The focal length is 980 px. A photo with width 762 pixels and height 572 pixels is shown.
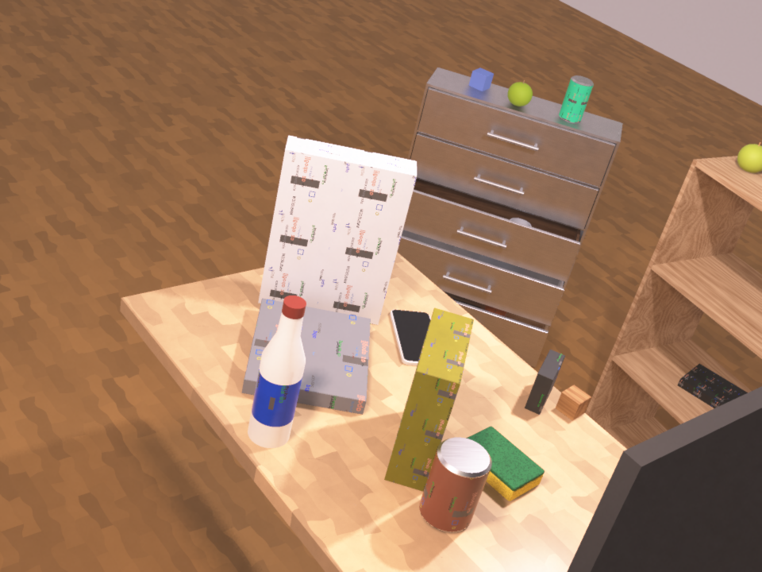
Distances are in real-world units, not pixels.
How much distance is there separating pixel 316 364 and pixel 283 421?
0.174m

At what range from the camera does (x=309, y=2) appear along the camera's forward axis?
5580mm

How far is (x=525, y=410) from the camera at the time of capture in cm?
157.0

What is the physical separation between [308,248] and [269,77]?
310.3cm

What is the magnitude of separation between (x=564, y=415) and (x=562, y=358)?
9.1cm

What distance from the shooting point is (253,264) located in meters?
3.196

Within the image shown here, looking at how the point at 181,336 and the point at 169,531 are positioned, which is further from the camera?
the point at 169,531

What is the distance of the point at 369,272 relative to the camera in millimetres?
1623

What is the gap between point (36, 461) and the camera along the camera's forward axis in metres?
2.298

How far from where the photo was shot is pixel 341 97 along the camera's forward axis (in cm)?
452.7

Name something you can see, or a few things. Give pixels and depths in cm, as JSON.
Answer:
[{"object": "box", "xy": [544, 381], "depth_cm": 153.6}, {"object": "phone", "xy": [409, 334], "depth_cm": 166.4}]

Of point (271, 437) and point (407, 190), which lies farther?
point (407, 190)

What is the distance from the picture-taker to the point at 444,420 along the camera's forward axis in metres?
1.296

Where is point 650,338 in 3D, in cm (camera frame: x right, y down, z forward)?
(73.7, 14.2, 267.7)

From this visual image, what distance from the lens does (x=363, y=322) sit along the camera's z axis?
163.0 centimetres

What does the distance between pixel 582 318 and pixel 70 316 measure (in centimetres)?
167.2

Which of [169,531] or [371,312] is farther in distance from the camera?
[169,531]

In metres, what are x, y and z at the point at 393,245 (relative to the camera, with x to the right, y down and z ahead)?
(0.020, -0.065, 1.594)
